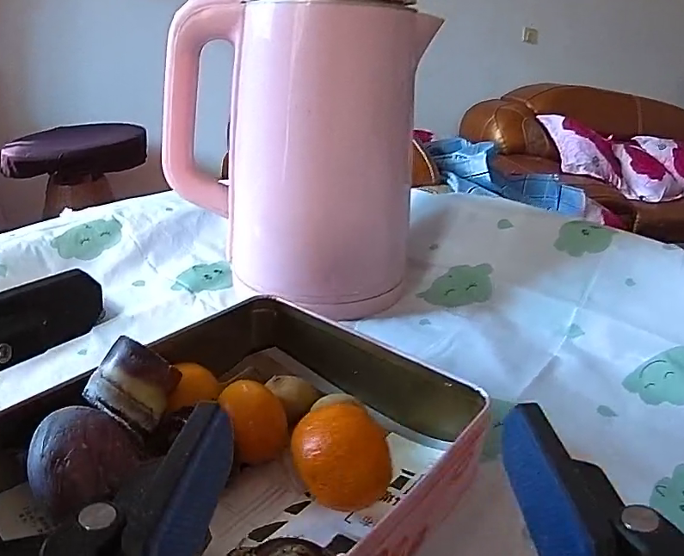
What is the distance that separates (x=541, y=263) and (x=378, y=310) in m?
0.135

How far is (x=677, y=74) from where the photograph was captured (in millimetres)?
2949

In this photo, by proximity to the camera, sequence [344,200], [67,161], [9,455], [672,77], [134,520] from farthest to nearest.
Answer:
[672,77]
[67,161]
[344,200]
[9,455]
[134,520]

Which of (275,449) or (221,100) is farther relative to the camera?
(221,100)

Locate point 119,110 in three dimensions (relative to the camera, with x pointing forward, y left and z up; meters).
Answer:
(2.177, 1.022, 0.758)

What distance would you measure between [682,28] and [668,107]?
709 millimetres

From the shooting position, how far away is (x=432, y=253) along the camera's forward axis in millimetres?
444

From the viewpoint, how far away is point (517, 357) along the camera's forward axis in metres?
0.330

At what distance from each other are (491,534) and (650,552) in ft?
0.512

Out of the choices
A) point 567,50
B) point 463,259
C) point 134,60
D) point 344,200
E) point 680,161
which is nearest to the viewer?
point 344,200

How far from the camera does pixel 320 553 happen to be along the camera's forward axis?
0.169m

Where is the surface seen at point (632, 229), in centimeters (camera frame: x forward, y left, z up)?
(205.4, -126.6, 21.2)

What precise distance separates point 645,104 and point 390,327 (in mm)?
3170

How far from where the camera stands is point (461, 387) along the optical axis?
23.5cm

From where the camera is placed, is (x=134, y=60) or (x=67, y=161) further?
(x=134, y=60)

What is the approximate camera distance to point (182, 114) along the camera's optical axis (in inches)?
14.53

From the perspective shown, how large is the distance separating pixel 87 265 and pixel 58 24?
84.98 inches

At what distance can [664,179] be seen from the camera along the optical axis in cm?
230.8

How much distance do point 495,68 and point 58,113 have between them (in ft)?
7.304

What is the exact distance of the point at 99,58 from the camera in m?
2.050

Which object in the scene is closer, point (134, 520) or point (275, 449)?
point (134, 520)

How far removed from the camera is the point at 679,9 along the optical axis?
2.765 metres

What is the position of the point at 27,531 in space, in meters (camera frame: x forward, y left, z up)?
(0.181, 0.138, -0.110)
